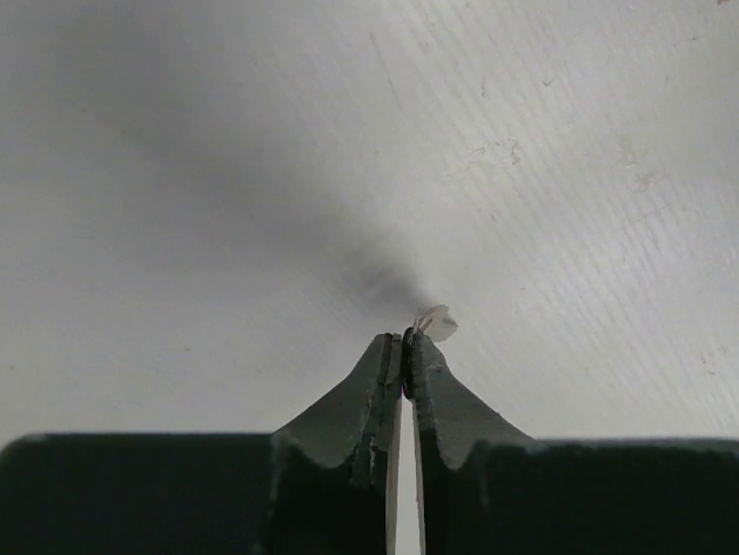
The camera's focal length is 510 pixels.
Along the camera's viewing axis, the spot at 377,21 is 5.9in out.
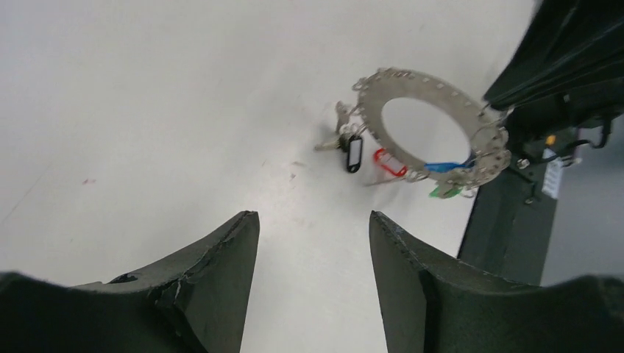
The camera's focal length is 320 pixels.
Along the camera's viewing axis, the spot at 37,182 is 11.9in out.
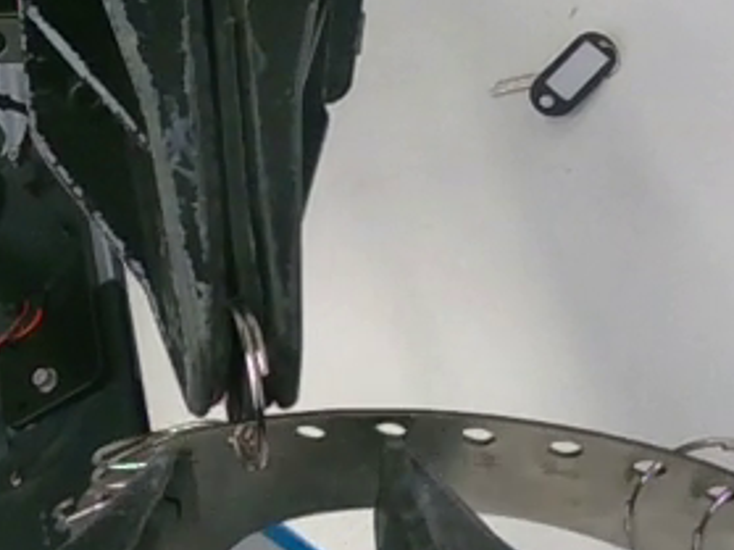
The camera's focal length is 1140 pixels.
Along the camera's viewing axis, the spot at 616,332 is 18.6in out.
